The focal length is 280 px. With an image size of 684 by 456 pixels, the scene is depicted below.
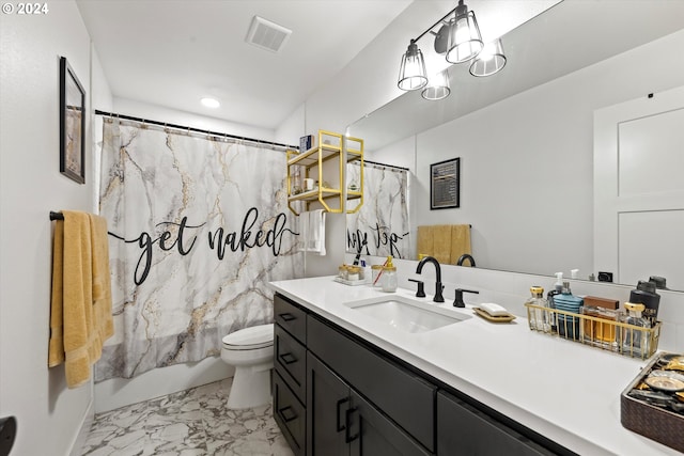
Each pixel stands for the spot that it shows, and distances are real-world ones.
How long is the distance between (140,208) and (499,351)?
2248 mm

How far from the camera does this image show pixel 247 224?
2334mm

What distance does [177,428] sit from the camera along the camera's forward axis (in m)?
1.71

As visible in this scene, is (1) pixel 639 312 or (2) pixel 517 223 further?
(2) pixel 517 223

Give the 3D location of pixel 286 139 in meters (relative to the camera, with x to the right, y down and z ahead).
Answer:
(-0.59, -0.95, 2.99)

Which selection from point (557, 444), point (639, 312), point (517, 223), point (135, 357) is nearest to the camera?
point (557, 444)

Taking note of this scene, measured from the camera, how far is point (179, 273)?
2070 millimetres

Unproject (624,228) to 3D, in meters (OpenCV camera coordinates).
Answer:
(0.82, 0.00, 0.81)

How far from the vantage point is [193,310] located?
6.94ft

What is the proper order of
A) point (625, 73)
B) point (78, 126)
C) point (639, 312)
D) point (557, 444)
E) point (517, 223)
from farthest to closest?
point (78, 126) > point (517, 223) > point (625, 73) > point (639, 312) > point (557, 444)

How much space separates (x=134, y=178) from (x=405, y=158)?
184 cm

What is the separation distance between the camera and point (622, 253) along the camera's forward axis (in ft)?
2.66

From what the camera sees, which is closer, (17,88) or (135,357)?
(17,88)

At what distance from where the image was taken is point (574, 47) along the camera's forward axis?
915 mm

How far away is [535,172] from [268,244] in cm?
197

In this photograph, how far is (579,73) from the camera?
2.93ft

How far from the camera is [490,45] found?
3.77ft

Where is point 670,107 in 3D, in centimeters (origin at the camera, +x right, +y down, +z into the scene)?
(86, -32, 73)

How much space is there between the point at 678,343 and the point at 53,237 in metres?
2.09

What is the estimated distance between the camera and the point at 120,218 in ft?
6.17

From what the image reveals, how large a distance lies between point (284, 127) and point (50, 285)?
2.46 metres

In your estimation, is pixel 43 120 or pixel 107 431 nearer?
pixel 43 120

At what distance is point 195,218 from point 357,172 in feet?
4.24
